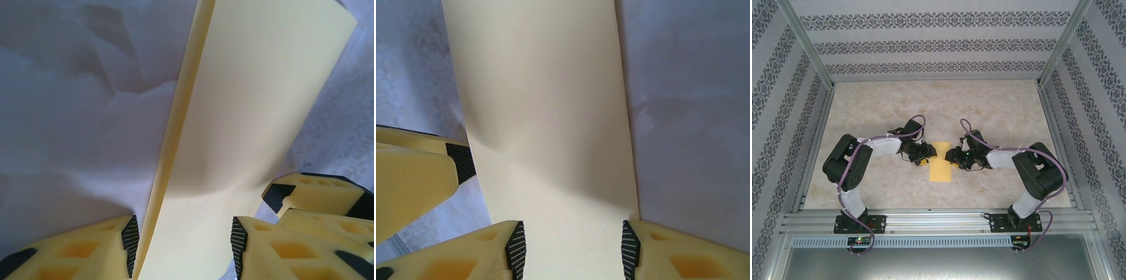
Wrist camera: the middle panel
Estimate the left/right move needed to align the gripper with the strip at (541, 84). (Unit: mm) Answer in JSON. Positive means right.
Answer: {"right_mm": -11}
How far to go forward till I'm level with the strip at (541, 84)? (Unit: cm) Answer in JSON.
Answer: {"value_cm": 3.1}
